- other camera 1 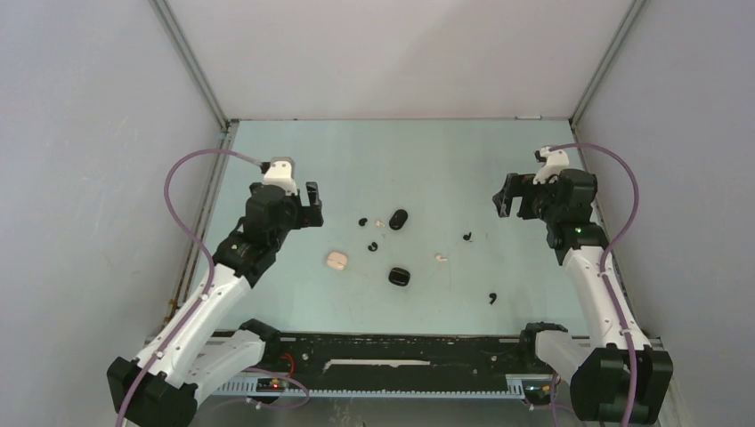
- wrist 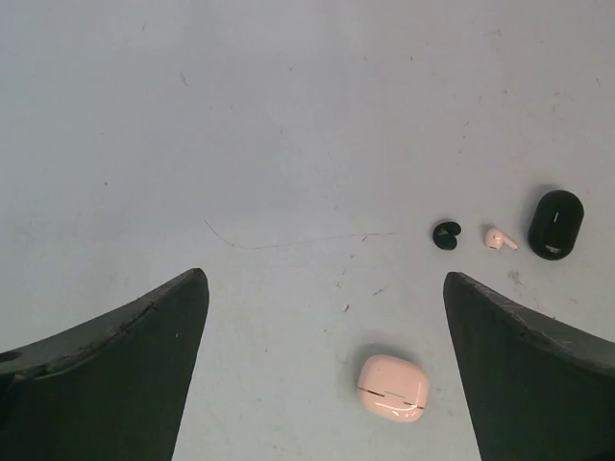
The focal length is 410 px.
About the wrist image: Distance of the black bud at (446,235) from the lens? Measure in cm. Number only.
35.6
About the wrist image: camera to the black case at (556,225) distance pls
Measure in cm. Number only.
34.5
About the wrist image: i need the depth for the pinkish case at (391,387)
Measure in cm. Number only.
30.6
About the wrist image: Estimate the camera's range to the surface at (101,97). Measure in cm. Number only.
39.2
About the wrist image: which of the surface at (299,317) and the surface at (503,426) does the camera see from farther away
surface at (299,317)
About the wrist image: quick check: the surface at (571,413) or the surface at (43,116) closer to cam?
surface at (571,413)
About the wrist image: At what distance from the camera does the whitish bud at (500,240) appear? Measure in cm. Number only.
35.6
